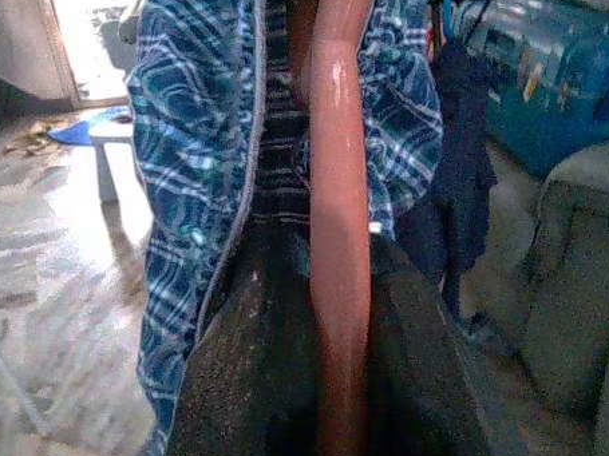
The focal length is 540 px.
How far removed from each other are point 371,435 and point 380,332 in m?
0.012

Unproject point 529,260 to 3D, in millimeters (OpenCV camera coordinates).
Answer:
(411, 59, 1008)

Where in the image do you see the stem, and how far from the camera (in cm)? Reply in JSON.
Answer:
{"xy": [340, 261], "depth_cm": 6.9}

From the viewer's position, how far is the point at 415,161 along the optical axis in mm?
128

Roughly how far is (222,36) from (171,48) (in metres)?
0.011

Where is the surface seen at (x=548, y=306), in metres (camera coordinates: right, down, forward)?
(0.430, 0.140, 0.973)

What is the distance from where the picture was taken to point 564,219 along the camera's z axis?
91.3cm

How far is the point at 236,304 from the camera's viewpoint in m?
0.066

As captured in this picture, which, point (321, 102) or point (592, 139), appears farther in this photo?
point (592, 139)

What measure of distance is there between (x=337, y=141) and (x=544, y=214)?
3.136 ft

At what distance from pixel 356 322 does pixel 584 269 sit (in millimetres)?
932

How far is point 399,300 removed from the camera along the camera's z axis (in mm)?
69

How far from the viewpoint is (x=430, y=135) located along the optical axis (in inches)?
5.05

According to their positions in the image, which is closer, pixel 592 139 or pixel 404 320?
pixel 404 320

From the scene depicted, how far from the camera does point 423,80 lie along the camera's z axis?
0.124 m

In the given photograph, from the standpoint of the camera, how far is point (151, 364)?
4.21 inches

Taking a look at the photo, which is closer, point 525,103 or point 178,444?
point 178,444

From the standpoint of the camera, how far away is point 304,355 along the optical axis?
0.061 m
